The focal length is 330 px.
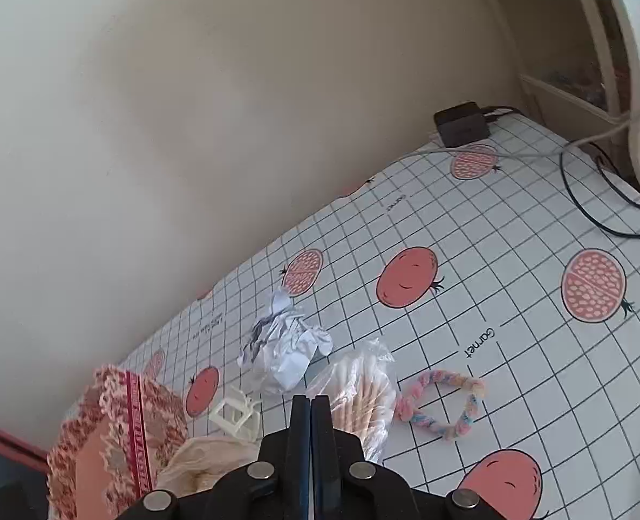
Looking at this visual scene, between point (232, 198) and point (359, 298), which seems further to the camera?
point (232, 198)

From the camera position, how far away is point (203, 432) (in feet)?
1.101

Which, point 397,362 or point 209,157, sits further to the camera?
point 209,157

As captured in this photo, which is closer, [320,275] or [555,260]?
[555,260]

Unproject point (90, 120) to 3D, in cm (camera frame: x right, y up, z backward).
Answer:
(-33.8, 23.2, -38.7)

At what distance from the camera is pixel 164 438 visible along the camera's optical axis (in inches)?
12.04

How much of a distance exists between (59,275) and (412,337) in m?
0.658

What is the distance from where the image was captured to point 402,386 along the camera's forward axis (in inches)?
10.03

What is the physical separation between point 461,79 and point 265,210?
380mm

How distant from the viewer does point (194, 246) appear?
1.842 feet

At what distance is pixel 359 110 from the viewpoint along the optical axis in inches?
17.27

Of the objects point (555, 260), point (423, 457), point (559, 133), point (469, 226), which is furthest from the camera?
point (559, 133)

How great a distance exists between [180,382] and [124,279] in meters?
0.277

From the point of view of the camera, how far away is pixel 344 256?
396mm

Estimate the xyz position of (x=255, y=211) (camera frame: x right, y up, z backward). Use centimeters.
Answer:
(-10.5, 8.2, -54.0)

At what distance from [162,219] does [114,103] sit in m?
0.220

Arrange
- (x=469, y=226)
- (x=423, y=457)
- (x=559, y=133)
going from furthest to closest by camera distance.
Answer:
(x=559, y=133), (x=469, y=226), (x=423, y=457)

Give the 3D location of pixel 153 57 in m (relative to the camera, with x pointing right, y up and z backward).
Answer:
(-0.218, 0.292, -0.356)

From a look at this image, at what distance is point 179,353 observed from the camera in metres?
0.463

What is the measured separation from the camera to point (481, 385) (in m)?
0.219

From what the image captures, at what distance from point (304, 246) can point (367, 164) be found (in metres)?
0.168

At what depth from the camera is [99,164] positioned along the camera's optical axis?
0.434 meters

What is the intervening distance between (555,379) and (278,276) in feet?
1.134
